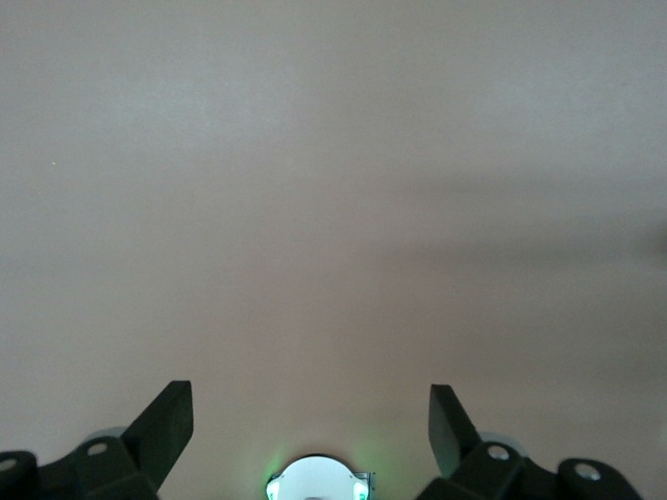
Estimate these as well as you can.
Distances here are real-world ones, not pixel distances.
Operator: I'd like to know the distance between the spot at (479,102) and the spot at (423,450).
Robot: 60.3 cm.
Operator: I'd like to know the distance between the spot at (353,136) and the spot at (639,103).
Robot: 40.9 cm.
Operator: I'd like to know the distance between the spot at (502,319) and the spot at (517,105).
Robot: 33.3 cm.
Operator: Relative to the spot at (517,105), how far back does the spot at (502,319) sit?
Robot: 9.4 cm.
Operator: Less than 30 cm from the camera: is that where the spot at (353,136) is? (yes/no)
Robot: No.
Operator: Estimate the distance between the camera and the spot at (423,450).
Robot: 74.0 cm.
